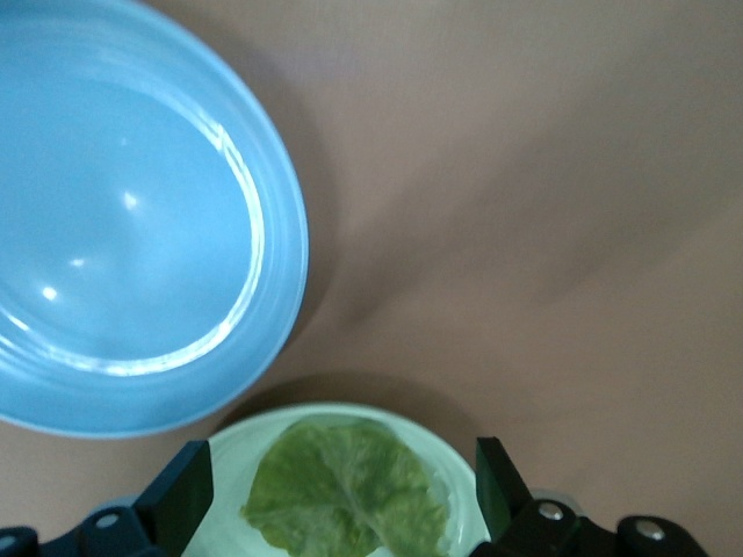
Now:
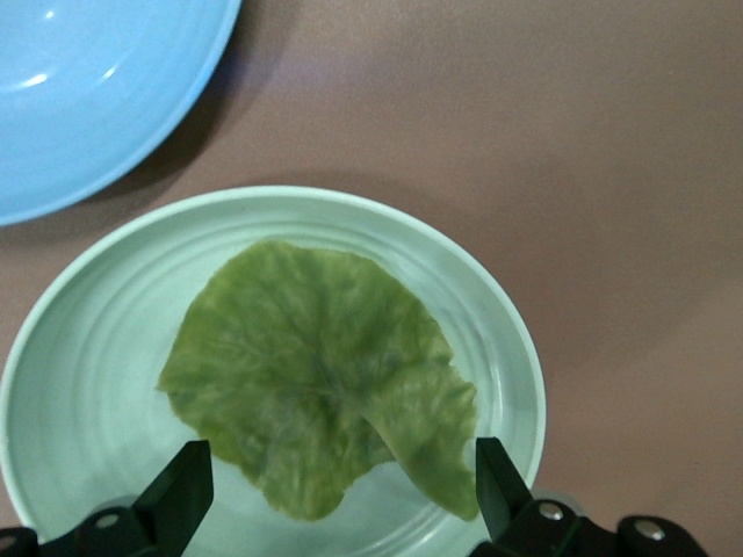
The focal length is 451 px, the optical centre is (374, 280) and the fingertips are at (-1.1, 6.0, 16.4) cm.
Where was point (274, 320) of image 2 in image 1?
[312, 466]
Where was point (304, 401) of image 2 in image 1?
[331, 514]
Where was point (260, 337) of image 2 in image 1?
[303, 476]
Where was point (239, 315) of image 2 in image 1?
[290, 463]
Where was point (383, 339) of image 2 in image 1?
[383, 475]
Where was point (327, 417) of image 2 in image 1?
[346, 521]
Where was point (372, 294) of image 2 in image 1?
[376, 449]
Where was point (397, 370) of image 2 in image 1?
[392, 494]
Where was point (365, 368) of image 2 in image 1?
[371, 494]
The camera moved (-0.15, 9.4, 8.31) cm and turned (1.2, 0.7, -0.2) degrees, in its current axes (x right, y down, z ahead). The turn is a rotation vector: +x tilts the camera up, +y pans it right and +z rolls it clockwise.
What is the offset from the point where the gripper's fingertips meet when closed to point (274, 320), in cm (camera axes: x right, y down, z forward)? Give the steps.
Match in image 1: (312, 466)
Lens distortion: small
Without the rotation = (312, 466) rotated by (-1.2, -0.7, 0.2) degrees = (305, 477)
Disparity in y = 477 - 320 = 157 px
Pixels from centre = 477 - 280 = 197 px
Depth = (focal length * move down - pixels from centre * move ahead) / disparity = (451 * 9.4 - 197 * 8.31) / 157 = (4239.4 - 1637.07) / 157 = 2602.33 / 157 = 16.6 cm
Right of the camera = (x - centre x) * depth / focal length = (274 - 374) * 16.6 / 451 = -3.7 cm
Down from the camera = (y - centre y) * depth / focal length = (320 - 280) * 16.6 / 451 = 1.5 cm
Offset = (right, down, depth) - fingertips = (-3.7, 1.5, 16.6) - (-1.1, 6.0, 16.4) = (-2.6, -4.5, 0.2) cm
Between the fingers? no
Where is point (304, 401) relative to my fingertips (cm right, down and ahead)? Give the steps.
Match in image 1: (331, 514)
Lens distortion: small
Without the rotation = (331, 514) rotated by (-1.2, -0.7, 0.2) degrees = (324, 526)
Disparity in y = 526 - 401 = 125 px
Pixels from centre = 526 - 280 = 246 px
Depth = (focal length * move down - pixels from centre * move ahead) / disparity = (451 * 9.4 - 246 * 8.31) / 125 = (4239.4 - 2044.26) / 125 = 2195.14 / 125 = 17.6 cm
Right of the camera = (x - centre x) * depth / focal length = (304 - 374) * 17.6 / 451 = -2.7 cm
Down from the camera = (y - centre y) * depth / focal length = (401 - 280) * 17.6 / 451 = 4.7 cm
Offset = (right, down, depth) - fingertips = (-2.7, 4.7, 17.6) - (-1.1, 6.0, 16.4) = (-1.6, -1.3, 1.2) cm
Between the fingers? maybe
